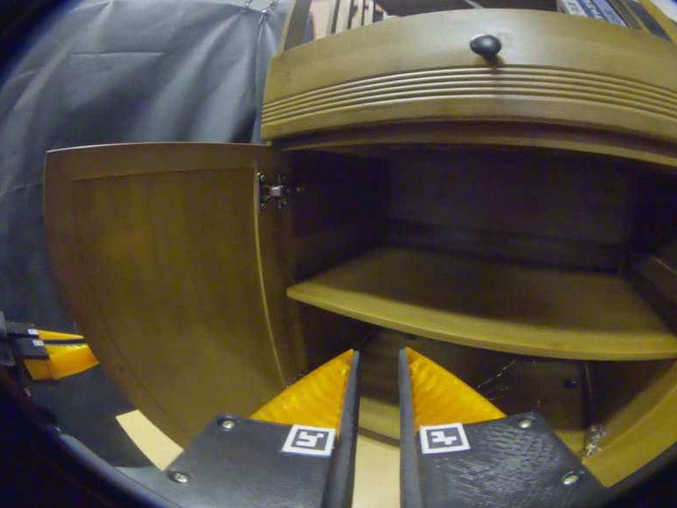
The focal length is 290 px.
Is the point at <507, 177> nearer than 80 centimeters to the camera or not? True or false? True
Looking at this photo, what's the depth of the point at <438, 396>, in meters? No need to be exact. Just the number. 0.09
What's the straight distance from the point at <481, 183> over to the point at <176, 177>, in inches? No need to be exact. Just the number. 21
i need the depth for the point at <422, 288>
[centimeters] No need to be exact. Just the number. 39
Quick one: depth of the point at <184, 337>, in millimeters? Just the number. 306
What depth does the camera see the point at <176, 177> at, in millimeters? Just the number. 268
